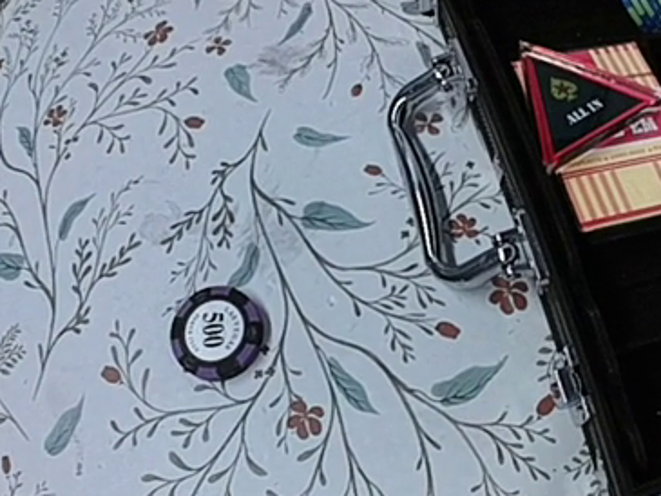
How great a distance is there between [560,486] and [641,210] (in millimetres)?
113

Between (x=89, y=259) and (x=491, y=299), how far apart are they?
0.621 feet

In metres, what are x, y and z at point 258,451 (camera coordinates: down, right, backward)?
(0.079, -0.030, -0.234)

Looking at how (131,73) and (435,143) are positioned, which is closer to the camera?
(435,143)

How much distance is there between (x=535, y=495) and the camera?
207 millimetres

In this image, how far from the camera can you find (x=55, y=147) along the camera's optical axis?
327mm

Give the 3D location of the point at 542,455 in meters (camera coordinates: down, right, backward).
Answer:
(0.078, 0.079, -0.212)

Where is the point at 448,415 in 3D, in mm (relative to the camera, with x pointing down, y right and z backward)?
(64, 44, -226)

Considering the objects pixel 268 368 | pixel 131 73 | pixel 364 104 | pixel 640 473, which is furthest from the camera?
pixel 131 73

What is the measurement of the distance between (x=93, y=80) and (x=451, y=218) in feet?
0.751

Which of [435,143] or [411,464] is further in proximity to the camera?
[435,143]

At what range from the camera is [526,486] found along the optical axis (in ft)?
0.685

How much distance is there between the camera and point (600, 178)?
0.755ft

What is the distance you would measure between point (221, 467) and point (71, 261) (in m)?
0.130

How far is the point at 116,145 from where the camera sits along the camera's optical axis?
0.317m

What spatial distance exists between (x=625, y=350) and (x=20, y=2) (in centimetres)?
45.5

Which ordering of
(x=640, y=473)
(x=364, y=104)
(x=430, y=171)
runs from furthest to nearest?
(x=364, y=104)
(x=430, y=171)
(x=640, y=473)

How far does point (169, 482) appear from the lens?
0.234 meters

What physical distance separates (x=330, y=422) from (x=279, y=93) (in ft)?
0.552

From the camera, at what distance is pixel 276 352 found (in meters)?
0.250

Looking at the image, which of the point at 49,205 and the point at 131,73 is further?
the point at 131,73

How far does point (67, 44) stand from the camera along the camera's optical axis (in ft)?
1.203

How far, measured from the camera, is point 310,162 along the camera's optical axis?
0.288m
